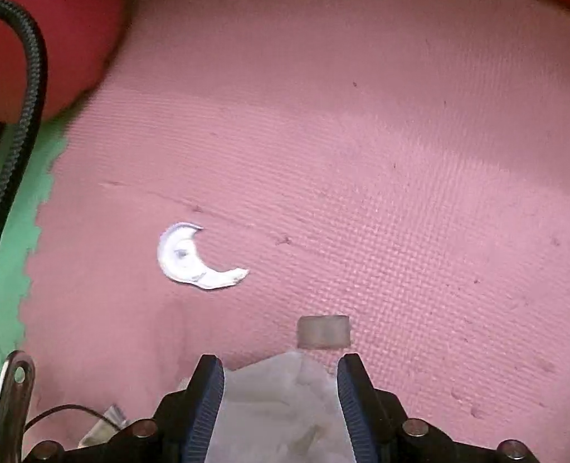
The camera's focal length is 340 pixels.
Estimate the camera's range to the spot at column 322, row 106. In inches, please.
9.1
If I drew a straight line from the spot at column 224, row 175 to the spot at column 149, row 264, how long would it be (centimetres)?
9.2
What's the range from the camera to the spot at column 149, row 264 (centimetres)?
25.4
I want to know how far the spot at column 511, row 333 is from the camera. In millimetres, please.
179
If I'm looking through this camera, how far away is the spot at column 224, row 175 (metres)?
0.248
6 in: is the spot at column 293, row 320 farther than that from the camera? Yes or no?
yes
